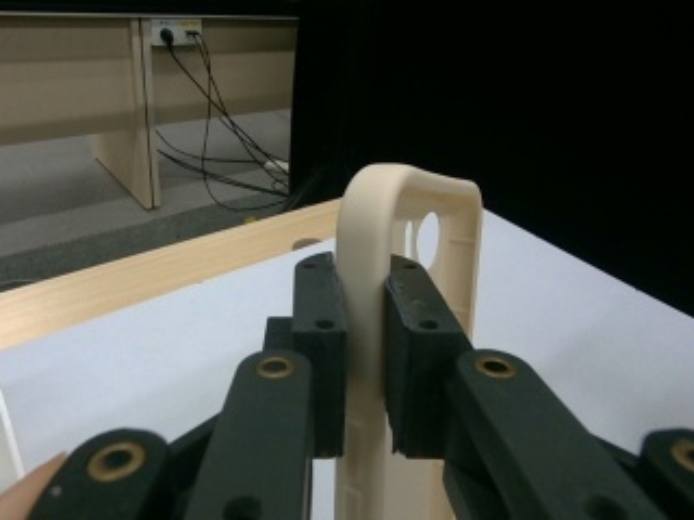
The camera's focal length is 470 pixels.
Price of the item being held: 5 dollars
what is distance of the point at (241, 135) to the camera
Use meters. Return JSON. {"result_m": 1.761}
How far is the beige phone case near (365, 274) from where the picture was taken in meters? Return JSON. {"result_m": 0.098}
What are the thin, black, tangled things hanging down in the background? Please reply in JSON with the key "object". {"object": "cables"}
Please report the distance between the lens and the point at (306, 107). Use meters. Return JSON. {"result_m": 1.337}
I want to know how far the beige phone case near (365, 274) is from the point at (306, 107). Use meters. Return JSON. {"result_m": 1.320}
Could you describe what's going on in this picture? A dark gripper is holding a thin, cream-coloured plastic item with rounded corners and an oval opening above a white surface with a wooden edge. Behind it, black cables hang from a power outlet on pale wooden furniture, and a large black area fills the upper right.
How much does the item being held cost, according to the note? The item being held costs 5 dollars.
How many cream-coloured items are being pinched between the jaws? There is one cream-coloured item between the jaws.
